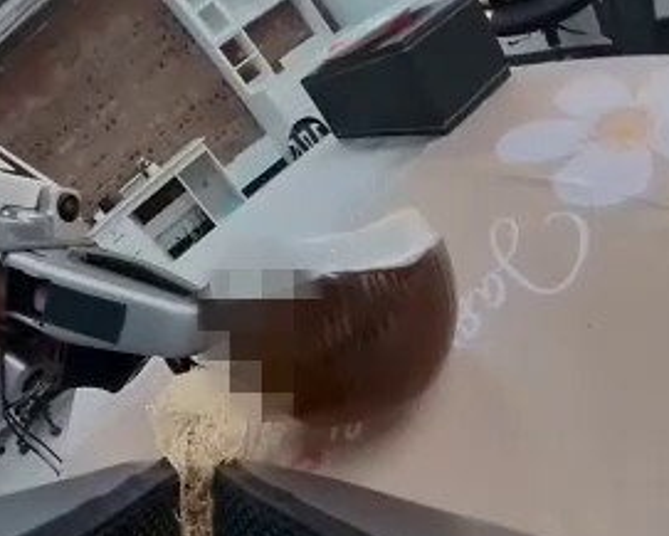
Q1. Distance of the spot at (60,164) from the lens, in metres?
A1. From the lens, the spot at (60,164) is about 2.470 metres away.

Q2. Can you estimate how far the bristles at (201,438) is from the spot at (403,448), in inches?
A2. Measured in 3D, the distance from the spot at (403,448) to the bristles at (201,438) is 3.7 inches.

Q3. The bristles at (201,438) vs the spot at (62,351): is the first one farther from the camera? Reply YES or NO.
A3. NO

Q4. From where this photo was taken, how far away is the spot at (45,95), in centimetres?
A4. The distance from the camera to the spot at (45,95) is 225.2 centimetres.

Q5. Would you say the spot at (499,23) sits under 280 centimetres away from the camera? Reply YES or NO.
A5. YES

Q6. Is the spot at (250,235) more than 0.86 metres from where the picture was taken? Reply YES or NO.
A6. NO

